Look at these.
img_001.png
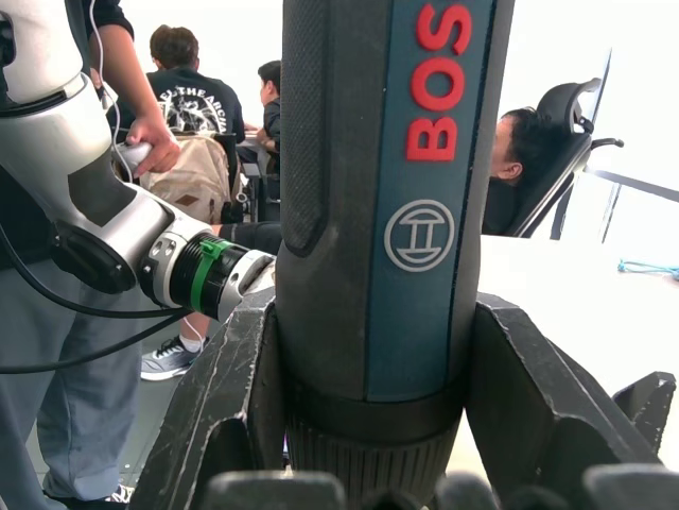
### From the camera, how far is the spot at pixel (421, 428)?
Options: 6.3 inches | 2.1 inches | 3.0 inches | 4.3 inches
3.0 inches

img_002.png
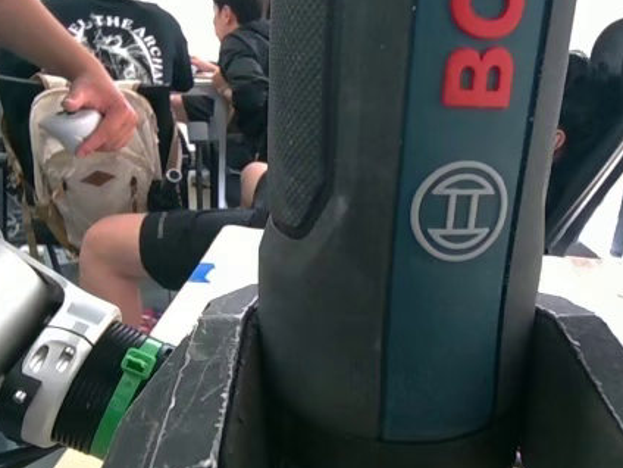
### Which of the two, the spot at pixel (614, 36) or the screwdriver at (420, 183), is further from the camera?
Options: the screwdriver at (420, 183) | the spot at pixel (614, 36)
the spot at pixel (614, 36)

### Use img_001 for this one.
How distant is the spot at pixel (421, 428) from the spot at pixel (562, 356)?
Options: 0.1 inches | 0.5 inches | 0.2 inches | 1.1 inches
1.1 inches

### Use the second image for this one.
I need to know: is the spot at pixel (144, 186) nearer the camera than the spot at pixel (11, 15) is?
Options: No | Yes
No

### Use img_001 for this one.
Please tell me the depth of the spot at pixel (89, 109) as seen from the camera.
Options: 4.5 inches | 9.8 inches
9.8 inches

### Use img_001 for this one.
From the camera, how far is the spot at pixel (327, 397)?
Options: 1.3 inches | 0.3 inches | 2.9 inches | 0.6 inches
2.9 inches

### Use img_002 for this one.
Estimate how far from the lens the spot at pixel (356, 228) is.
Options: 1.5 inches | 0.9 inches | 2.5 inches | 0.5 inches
2.5 inches

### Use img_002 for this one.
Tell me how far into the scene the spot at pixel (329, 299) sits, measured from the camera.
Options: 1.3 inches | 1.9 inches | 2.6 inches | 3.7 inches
2.6 inches

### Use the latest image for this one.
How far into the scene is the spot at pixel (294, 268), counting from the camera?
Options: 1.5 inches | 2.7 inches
2.7 inches

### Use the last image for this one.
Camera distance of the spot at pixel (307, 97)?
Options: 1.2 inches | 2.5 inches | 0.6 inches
2.5 inches

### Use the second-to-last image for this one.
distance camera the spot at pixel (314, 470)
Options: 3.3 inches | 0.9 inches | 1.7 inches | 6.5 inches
3.3 inches

